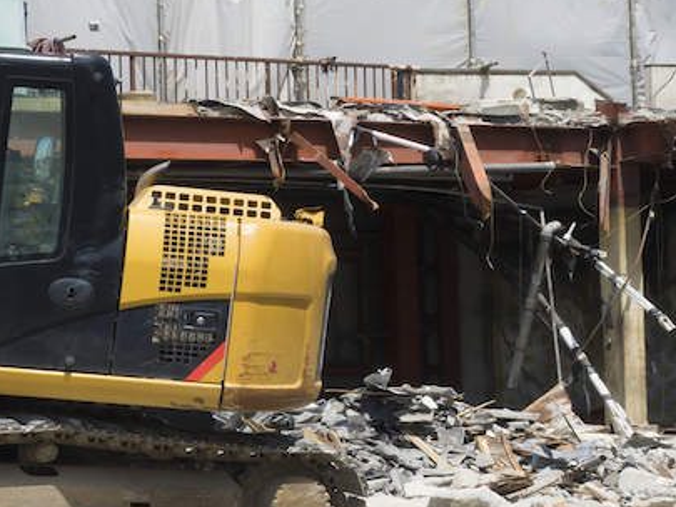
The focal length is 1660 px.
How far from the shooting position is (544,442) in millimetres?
13522

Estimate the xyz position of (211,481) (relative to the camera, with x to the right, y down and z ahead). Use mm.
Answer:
(-673, 1209, 8737)

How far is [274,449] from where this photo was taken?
8760mm

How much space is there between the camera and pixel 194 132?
14.6 meters

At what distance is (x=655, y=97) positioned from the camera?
24.6 metres

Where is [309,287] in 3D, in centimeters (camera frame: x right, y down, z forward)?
(-15, 18, 864)

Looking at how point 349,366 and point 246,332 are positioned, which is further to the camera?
point 349,366

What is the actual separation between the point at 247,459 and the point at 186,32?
15285mm

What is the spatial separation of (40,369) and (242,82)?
1401 cm

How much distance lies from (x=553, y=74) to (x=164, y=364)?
16299 millimetres

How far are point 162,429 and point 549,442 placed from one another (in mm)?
5544

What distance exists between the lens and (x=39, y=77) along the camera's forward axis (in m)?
7.96

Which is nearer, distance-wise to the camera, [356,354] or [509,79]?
[356,354]

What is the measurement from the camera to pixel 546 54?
25949 mm

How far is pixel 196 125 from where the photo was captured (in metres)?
14.6

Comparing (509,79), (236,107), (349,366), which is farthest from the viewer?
(509,79)

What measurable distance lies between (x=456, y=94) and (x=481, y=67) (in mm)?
978

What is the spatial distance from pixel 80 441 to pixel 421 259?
12.1 m

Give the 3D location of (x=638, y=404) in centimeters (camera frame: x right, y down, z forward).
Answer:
(280, 142, 1586)

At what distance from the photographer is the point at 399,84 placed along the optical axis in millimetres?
21645

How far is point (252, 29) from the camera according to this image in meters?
24.1

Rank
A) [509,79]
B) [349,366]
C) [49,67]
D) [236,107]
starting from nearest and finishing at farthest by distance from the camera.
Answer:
[49,67] < [236,107] < [349,366] < [509,79]

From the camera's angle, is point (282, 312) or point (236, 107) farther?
point (236, 107)
